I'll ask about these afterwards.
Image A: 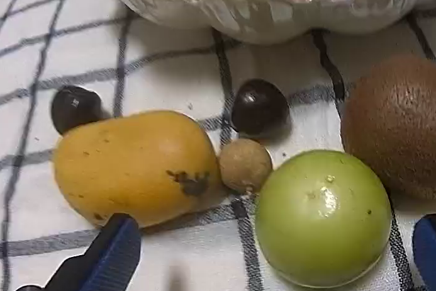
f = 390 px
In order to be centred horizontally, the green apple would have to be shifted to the left.
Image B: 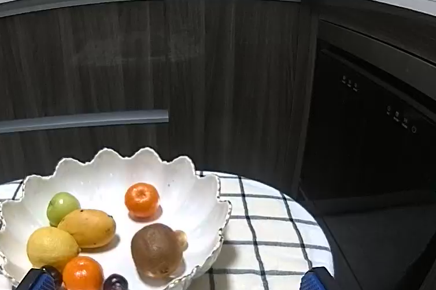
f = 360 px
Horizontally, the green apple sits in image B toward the left.
